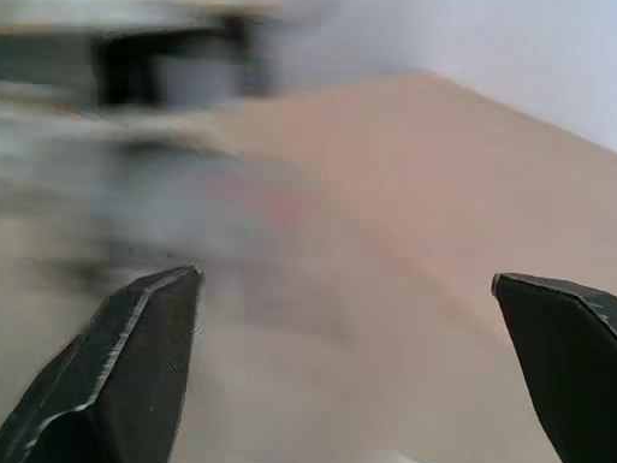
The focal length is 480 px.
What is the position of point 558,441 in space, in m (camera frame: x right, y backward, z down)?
(0.042, -0.078, 0.036)

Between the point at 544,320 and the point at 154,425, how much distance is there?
0.223 ft

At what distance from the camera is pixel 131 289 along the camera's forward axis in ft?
0.26

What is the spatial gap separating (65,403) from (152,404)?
1.7 centimetres

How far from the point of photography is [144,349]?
7.2cm

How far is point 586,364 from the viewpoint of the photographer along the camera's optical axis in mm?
72

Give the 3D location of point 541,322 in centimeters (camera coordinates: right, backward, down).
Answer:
(4.2, -8.4, 1.6)

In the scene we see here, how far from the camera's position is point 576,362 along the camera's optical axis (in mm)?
74

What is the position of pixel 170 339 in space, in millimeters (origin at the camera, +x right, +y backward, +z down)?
(-24, -84, 19)

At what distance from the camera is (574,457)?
0.243 ft

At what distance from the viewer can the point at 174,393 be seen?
0.273 ft

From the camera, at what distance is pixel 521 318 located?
9.2cm

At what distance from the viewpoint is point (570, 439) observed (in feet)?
0.25

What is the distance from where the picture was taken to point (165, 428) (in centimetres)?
7.7
